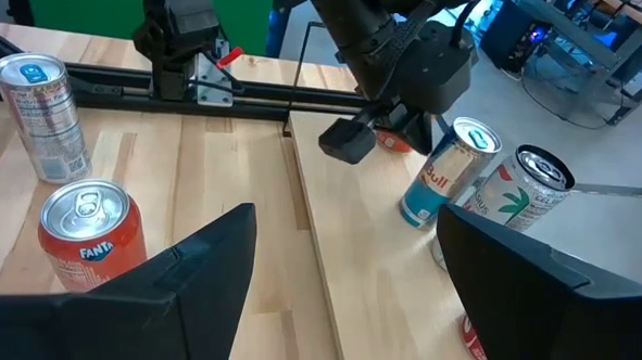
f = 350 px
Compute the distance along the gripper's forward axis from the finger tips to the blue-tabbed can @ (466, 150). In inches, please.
9.4 inches
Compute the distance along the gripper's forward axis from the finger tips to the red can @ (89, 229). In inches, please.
4.5 inches
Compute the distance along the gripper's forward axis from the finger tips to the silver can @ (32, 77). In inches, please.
8.6 inches
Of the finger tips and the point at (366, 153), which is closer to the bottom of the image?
The finger tips
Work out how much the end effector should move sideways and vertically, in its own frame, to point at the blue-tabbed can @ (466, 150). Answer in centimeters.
13.3 centimeters right; 5.8 centimeters down
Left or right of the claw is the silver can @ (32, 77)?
Left
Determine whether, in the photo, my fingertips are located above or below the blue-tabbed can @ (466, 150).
Below
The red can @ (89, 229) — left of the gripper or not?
Yes
